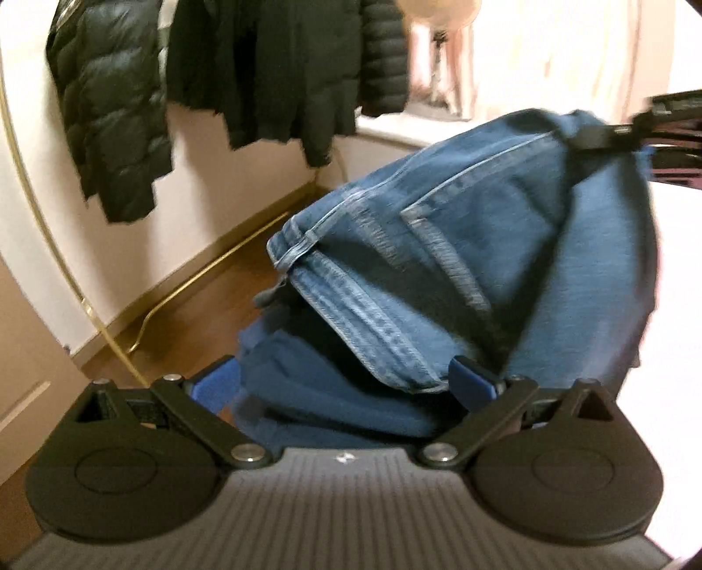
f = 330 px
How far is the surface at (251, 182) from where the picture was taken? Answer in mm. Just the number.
1383
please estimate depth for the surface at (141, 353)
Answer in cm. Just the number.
110.1
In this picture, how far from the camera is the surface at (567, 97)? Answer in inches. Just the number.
48.8
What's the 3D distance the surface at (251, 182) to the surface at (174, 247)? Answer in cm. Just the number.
45.5
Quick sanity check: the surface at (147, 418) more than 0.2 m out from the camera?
nope
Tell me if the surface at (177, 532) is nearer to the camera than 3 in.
yep
